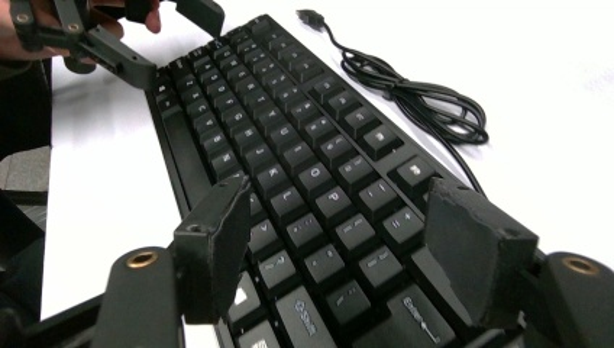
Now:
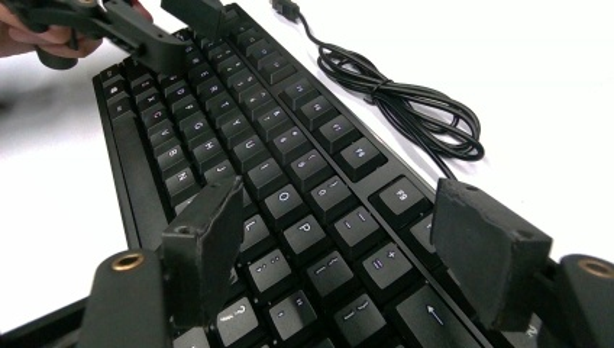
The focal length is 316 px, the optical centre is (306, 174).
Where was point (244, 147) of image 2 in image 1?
[279, 133]
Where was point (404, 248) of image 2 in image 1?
[418, 212]
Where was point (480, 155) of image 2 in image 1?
[485, 141]
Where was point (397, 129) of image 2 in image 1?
[413, 121]
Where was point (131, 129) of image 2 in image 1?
[178, 120]
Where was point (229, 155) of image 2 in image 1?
[266, 140]
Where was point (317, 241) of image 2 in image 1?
[344, 207]
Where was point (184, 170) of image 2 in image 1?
[228, 152]
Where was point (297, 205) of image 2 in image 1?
[327, 179]
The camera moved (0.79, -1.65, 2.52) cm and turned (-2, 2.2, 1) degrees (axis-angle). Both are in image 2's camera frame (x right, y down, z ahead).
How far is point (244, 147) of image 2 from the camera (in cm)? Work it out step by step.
Match in image 1: (279, 133)
Lens distortion: small
Without the rotation = (279, 133) rotated by (2, -2.2, -1) degrees = (266, 122)
Parallax in y = 122 - 147 = -25 px
Pixels from centre = 122 - 174 = -52 px
Depth = (focal length · move down - pixels from centre · move ahead) / parallax = (316 · (-1.65) - (-52) · 2.52) / (-25) = (-521.4 - (-131.04)) / (-25) = -390.36 / (-25) = 15.6 cm
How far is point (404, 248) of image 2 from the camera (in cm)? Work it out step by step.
Match in image 1: (418, 212)
Lens distortion: small
Without the rotation = (418, 212) rotated by (2, -2.2, -1) degrees = (405, 199)
Parallax in y = 199 - 248 = -49 px
Pixels from centre = 199 - 174 = 25 px
Depth = (focal length · move down - pixels from centre · move ahead) / parallax = (316 · (-1.65) - 25 · 2.52) / (-49) = (-521.4 - 63) / (-49) = -584.4 / (-49) = 11.9 cm
